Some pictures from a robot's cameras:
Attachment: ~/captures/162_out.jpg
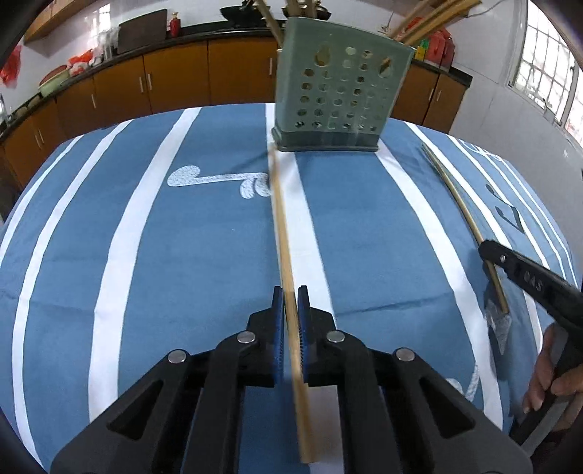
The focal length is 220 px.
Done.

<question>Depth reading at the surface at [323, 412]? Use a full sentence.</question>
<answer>Along the camera's viewing axis, the surface at [323, 412] is 3.5 in out.</answer>
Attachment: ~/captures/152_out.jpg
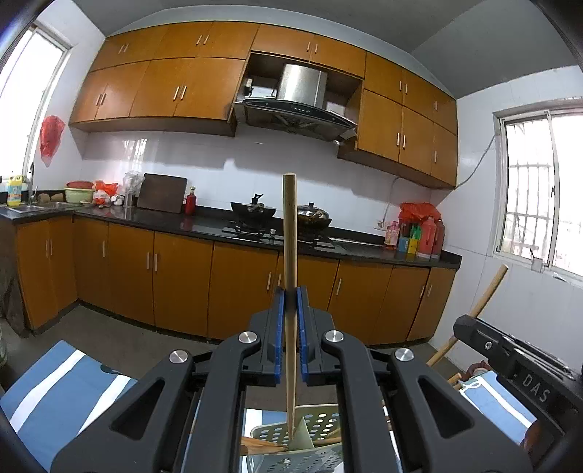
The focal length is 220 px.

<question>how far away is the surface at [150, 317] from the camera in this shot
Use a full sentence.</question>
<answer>From where the picture was taken, the surface at [150, 317] is about 48.1 in away.</answer>
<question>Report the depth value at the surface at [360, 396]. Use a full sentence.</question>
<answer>The camera sees the surface at [360, 396] at a depth of 1.8 in.</answer>
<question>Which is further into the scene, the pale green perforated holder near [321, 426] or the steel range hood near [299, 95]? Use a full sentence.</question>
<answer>Of the pair the pale green perforated holder near [321, 426] and the steel range hood near [299, 95], the one farther out is the steel range hood.</answer>
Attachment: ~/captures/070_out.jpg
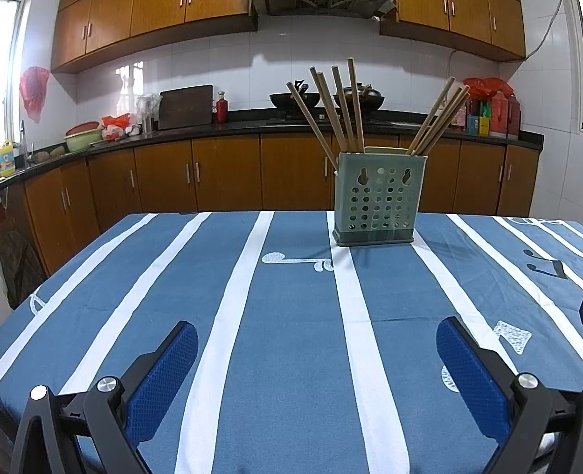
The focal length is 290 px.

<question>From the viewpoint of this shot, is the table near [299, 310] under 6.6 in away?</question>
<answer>no</answer>
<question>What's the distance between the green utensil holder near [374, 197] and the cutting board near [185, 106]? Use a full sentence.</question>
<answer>From the green utensil holder near [374, 197] to the cutting board near [185, 106] it is 73.9 in.</answer>
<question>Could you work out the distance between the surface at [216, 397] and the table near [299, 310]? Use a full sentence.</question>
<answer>The distance separating the surface at [216, 397] and the table near [299, 310] is roughly 5.2 in.</answer>
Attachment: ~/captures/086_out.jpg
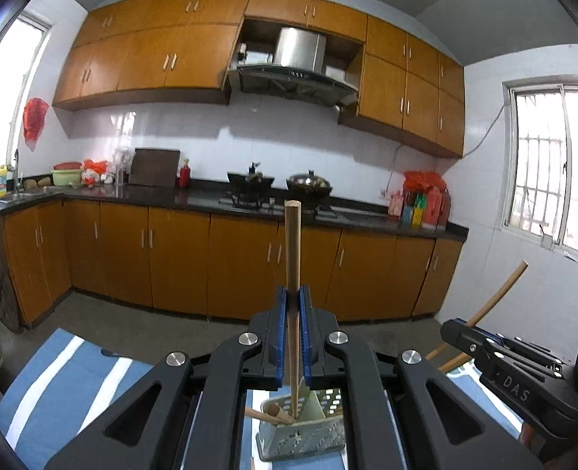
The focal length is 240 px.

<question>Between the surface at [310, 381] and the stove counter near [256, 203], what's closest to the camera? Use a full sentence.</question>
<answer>Comparing the surface at [310, 381] with the stove counter near [256, 203], the nearer to the camera is the surface at [310, 381].</answer>
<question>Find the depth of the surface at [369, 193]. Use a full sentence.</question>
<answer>The surface at [369, 193] appears at a camera distance of 75.8 in.</answer>
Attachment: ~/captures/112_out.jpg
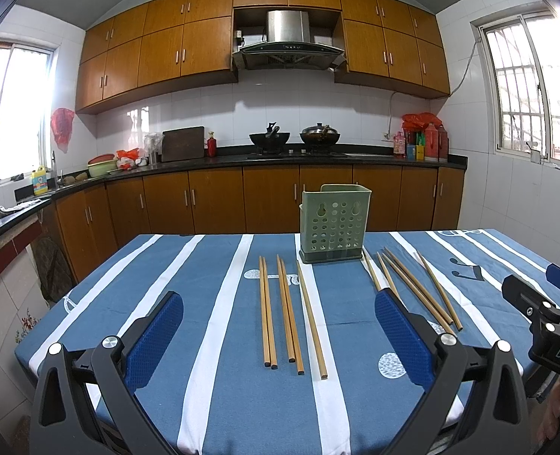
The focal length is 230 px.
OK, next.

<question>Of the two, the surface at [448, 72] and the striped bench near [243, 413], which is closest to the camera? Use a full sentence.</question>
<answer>Comparing the surface at [448, 72] with the striped bench near [243, 413], the nearer to the camera is the striped bench near [243, 413].</answer>
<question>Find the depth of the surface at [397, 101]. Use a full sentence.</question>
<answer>The estimated depth of the surface at [397, 101] from the camera is 73.1 in.</answer>
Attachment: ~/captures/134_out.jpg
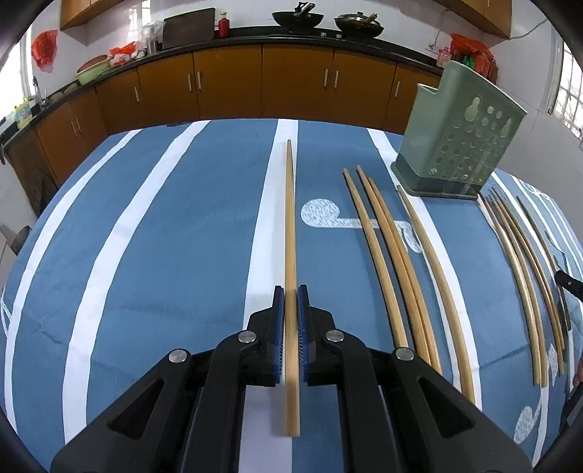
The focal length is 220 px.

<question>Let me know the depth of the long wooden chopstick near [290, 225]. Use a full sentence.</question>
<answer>In camera coordinates, the long wooden chopstick near [290, 225] has a depth of 6.3 in.</answer>
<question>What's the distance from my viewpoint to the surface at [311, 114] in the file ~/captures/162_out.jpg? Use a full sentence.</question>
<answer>The surface at [311, 114] in the file ~/captures/162_out.jpg sits 7.9 in from the camera.</answer>
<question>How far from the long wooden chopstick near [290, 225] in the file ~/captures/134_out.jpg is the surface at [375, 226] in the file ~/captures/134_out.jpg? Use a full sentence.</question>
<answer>Measured point to point, the surface at [375, 226] in the file ~/captures/134_out.jpg and the long wooden chopstick near [290, 225] in the file ~/captures/134_out.jpg are 2.8 in apart.</answer>
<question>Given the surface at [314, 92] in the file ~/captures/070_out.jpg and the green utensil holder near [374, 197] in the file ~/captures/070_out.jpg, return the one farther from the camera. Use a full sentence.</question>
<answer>Depth comparison of the surface at [314, 92] in the file ~/captures/070_out.jpg and the green utensil holder near [374, 197] in the file ~/captures/070_out.jpg: the farther is the surface at [314, 92] in the file ~/captures/070_out.jpg.</answer>
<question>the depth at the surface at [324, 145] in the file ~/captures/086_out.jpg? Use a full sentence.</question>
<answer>Looking through the camera, the surface at [324, 145] in the file ~/captures/086_out.jpg is about 69.6 in away.</answer>
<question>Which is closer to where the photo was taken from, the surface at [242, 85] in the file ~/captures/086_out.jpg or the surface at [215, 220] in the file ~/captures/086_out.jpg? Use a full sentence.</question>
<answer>Of the surface at [242, 85] in the file ~/captures/086_out.jpg and the surface at [215, 220] in the file ~/captures/086_out.jpg, the lower depth value goes to the surface at [215, 220] in the file ~/captures/086_out.jpg.</answer>
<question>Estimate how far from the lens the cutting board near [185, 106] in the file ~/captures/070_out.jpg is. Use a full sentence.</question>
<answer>The cutting board near [185, 106] in the file ~/captures/070_out.jpg sits 71.3 in from the camera.</answer>
